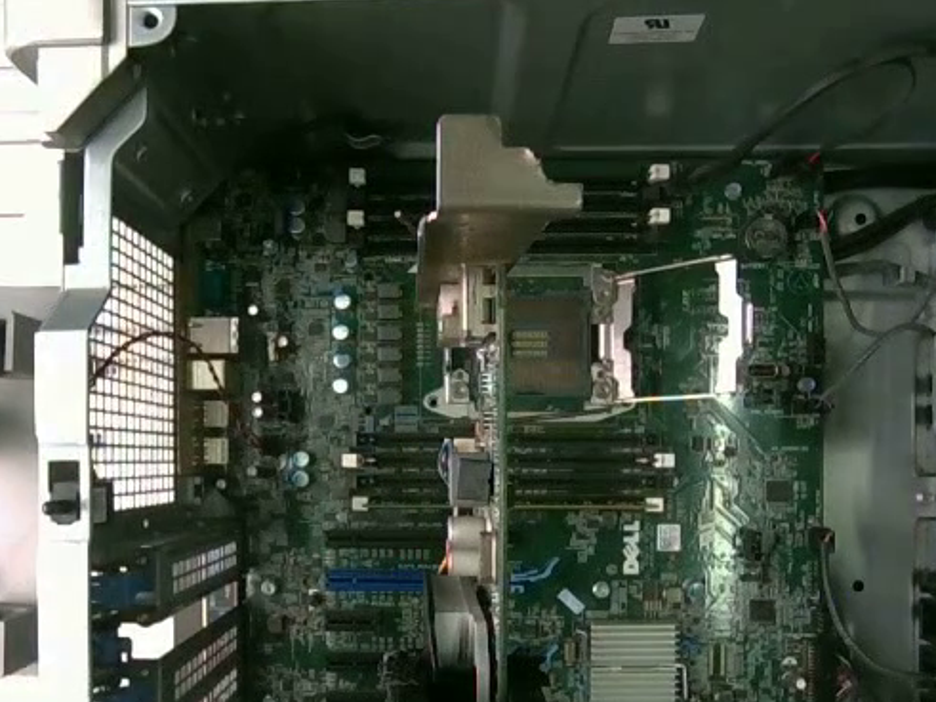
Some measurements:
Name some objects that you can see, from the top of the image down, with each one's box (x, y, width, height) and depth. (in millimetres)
black RAM slot: [541, 214, 98, 28]; 365 mm
black RAM slot: [362, 225, 290, 33]; 371 mm
black RAM slot: [358, 443, 82, 32]; 371 mm
black RAM slot: [356, 456, 84, 27]; 372 mm
black RAM slot: [509, 462, 164, 26]; 367 mm
black RAM slot: [355, 471, 89, 27]; 371 mm
black RAM slot: [509, 486, 145, 23]; 366 mm
blue expansion slot: [326, 568, 99, 27]; 370 mm

